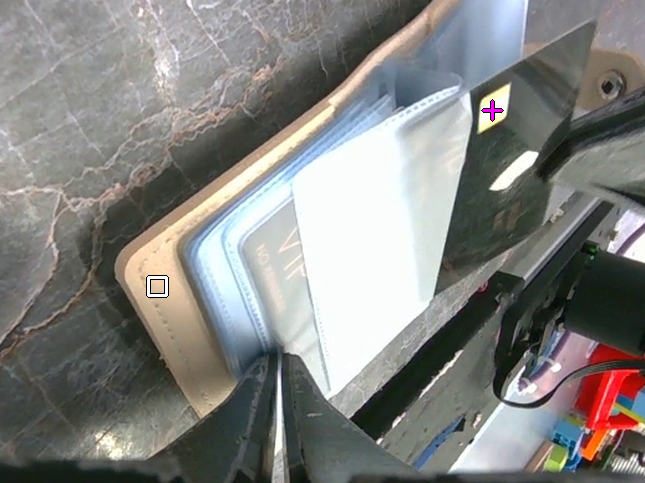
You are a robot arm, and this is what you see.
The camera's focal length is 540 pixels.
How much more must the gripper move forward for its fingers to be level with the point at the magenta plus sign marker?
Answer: Roughly 4.0 cm ahead of the tips.
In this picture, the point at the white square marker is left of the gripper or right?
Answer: My answer: left.
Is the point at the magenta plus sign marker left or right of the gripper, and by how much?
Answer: Looks like 5.5 cm right.
